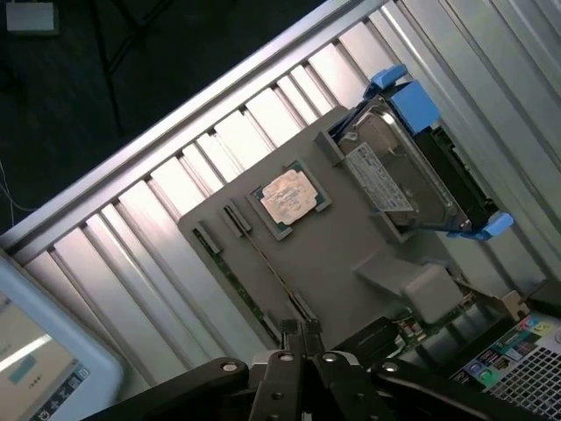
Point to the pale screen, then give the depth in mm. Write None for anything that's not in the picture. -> (36, 359), 310mm
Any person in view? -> No.
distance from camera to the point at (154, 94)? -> 1155mm.
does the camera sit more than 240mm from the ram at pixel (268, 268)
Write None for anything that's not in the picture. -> Yes.
